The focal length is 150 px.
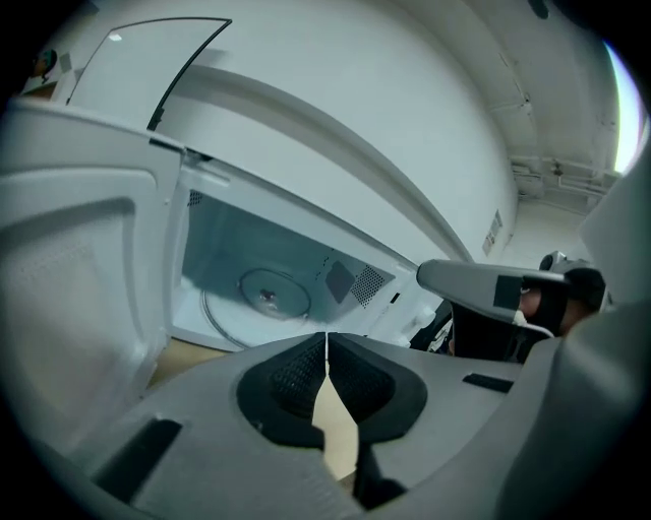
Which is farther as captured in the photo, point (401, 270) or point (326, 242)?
point (401, 270)

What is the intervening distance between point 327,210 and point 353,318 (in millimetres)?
218

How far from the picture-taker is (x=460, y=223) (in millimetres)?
1094

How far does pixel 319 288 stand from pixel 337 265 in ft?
0.284

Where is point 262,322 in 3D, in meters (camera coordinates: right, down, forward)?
(-0.115, 0.117, 0.256)

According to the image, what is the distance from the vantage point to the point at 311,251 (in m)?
0.447

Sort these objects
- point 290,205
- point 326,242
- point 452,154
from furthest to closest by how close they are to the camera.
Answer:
point 452,154, point 326,242, point 290,205

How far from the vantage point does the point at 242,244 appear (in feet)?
1.233

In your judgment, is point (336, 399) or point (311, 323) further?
point (311, 323)

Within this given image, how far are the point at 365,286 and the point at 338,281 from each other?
9.5 cm

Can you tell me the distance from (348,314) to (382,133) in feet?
3.120

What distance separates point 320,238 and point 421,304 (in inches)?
8.33

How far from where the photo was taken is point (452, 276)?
3.28 inches

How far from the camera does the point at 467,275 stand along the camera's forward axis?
0.247 feet

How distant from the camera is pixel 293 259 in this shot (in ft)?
1.451

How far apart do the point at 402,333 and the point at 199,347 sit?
34.8cm

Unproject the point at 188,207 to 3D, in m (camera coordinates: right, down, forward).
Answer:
(-0.132, -0.049, 0.114)

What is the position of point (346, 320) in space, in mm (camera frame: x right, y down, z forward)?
(41, 126, 296)

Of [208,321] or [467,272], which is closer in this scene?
[467,272]

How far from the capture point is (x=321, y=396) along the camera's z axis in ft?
0.691

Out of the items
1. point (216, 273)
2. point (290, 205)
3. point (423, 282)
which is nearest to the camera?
point (423, 282)

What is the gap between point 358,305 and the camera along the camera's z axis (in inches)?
11.09

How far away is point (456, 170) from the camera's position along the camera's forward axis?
884 millimetres
